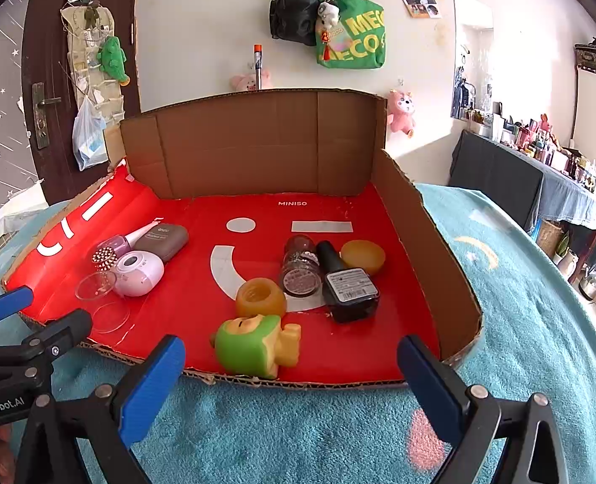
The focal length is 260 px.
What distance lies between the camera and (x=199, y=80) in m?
1.094

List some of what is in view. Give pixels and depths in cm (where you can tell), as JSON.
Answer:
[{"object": "orange lid", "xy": [363, 256], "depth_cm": 20.7}, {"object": "orange ring", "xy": [260, 297]}, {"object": "glitter bottle", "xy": [300, 270], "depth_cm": 18.0}, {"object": "green toy", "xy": [254, 344], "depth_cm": 11.9}]

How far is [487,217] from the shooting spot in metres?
0.323

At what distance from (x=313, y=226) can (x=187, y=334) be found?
0.172 meters

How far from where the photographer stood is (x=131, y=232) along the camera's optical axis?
27.5 cm

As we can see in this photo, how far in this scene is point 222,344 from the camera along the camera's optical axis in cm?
12.5

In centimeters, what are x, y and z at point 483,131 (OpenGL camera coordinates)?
(106.7, 66.0, -110.3)

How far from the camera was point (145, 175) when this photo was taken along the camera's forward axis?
328 millimetres

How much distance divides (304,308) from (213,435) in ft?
0.357

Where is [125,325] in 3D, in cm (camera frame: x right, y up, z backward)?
(-13.4, -6.3, -16.0)

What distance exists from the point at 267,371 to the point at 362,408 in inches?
2.43

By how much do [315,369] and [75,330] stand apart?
0.479 ft

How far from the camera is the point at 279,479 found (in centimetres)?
8.8

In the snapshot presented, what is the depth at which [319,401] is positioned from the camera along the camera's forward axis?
12.8cm

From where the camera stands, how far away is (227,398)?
5.01 inches

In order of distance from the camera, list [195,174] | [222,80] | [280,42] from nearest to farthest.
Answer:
[195,174], [280,42], [222,80]

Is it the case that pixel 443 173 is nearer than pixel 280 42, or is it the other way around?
pixel 280 42

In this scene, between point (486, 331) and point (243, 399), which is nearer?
point (243, 399)
